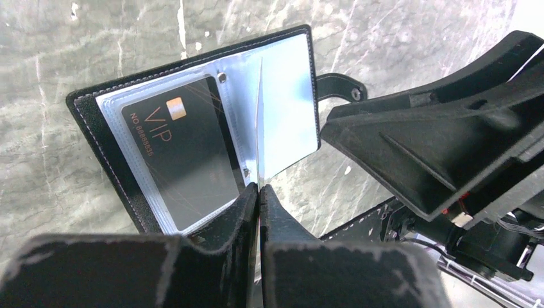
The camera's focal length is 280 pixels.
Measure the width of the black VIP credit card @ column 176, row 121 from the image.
My estimate is 5.2 centimeters.
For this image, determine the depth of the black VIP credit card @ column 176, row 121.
It's about 15.5 centimeters away.
